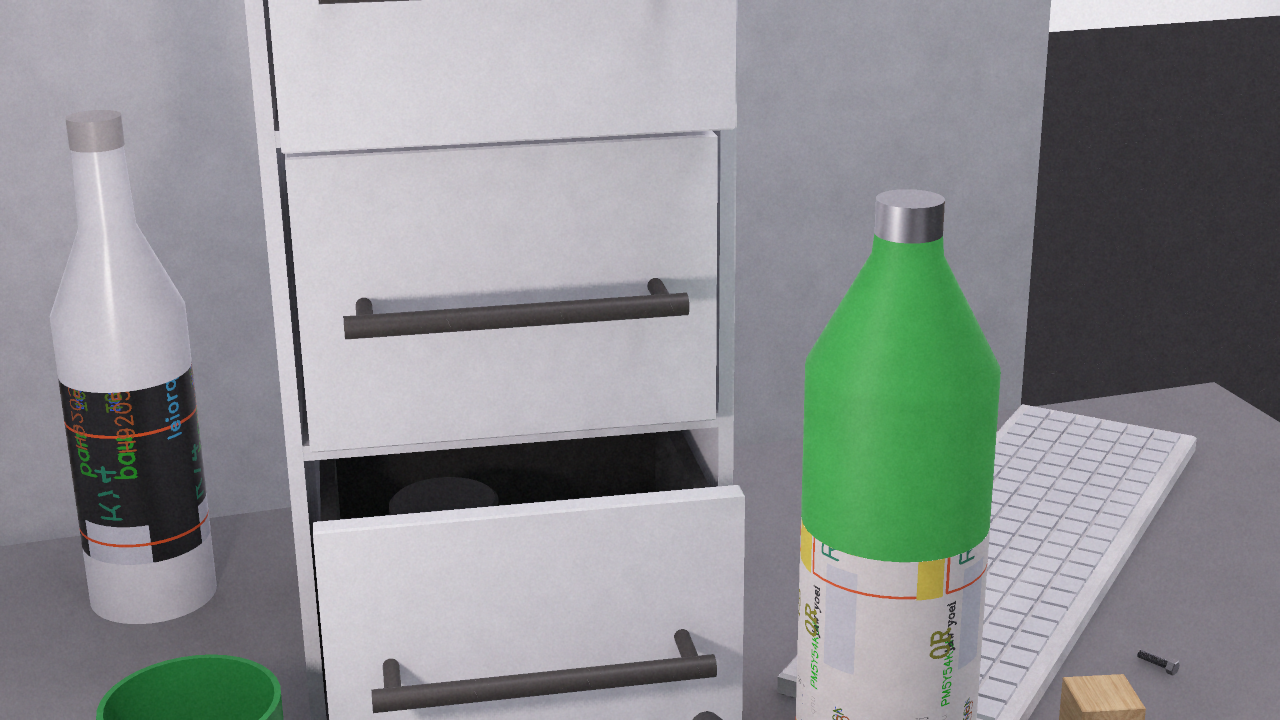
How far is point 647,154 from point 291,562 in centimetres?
42.6

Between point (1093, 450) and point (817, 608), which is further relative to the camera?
point (1093, 450)

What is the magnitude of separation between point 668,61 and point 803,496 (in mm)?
210

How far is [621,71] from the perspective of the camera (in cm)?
77.9

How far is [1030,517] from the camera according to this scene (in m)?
1.130

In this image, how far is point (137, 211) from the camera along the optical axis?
1404 millimetres

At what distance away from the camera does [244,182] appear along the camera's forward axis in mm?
1421

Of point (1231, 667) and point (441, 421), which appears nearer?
point (441, 421)

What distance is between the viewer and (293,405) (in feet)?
2.818

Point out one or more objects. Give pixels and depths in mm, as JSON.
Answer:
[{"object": "bottle", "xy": [128, 399], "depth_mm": 990}]

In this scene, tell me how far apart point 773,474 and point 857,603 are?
0.438m

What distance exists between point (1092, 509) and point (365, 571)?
53.1 cm

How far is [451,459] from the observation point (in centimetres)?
99.9

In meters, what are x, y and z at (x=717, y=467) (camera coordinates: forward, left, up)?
(0.915, -0.041, -0.057)

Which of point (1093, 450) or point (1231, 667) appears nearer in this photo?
point (1231, 667)

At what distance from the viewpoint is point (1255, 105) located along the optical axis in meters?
5.005

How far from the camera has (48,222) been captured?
1.387 metres

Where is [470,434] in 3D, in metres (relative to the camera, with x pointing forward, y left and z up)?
(0.869, 0.085, -0.037)
